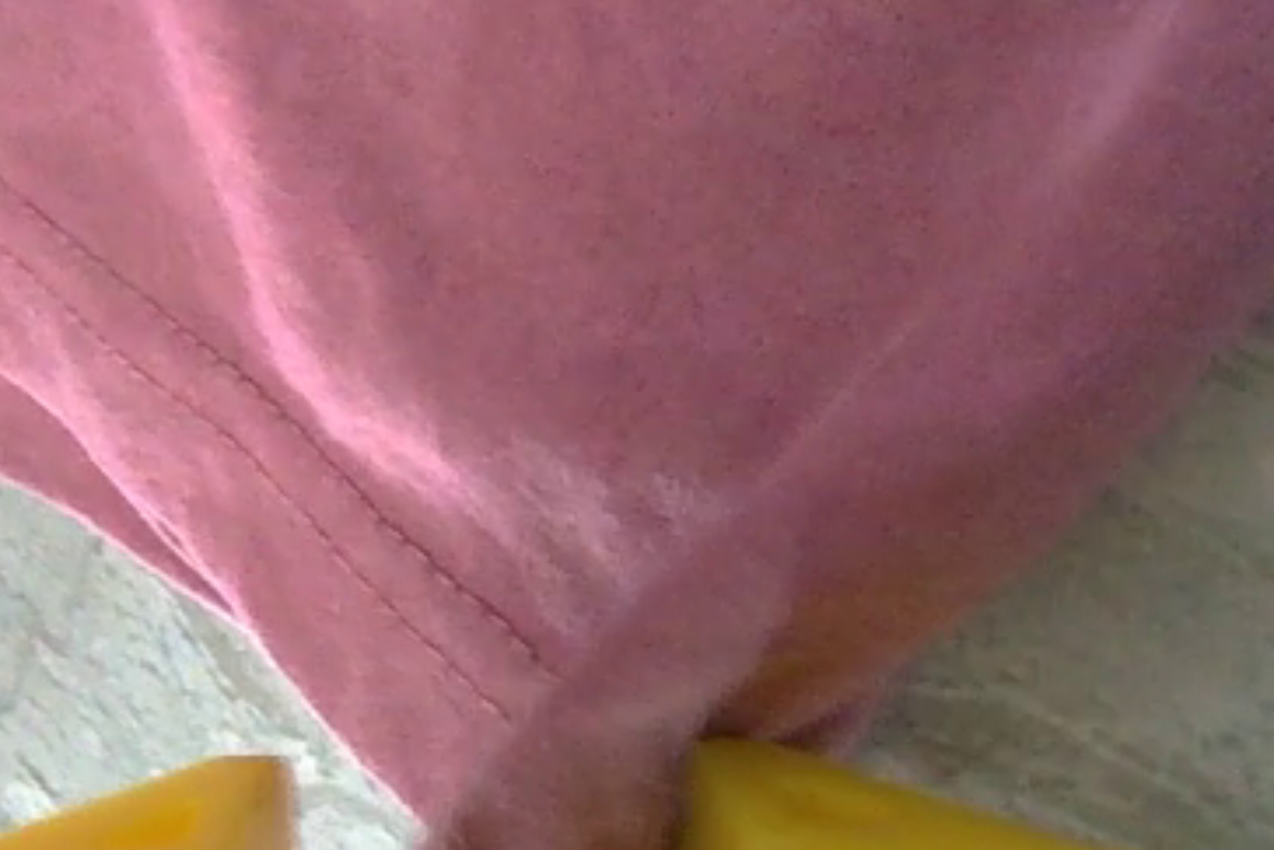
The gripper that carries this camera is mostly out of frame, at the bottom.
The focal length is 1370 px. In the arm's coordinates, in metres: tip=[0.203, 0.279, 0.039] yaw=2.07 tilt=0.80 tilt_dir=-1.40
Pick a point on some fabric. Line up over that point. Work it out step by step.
Fabric: pixel (558, 57)
Spot straight below the gripper: (489, 812)
Error right in the picture: about -0.010 m (measured parallel to the ground, though from here the point appears right of the landing spot)
Error up in the picture: about 0.051 m
Picture right, in the arm's axes = (cos(yaw), sin(yaw)) = (cos(2.07), sin(2.07)) = (-0.479, 0.878)
Picture up, in the arm's axes = (-sin(yaw), cos(yaw)) = (-0.878, -0.479)
Move = error right * picture right + error up * picture up = -0.010 * (-0.479, 0.878) + 0.051 * (-0.878, -0.479) = (-0.040, -0.033) m
Target = tip + move = (0.203, 0.279) + (-0.040, -0.033) = (0.163, 0.246) m
Distance to move = sqrt((-0.040)^2 + (-0.033)^2) = 0.052 m
Already lined up (within 0.02 m)? 0.052 >= 0.02, so no
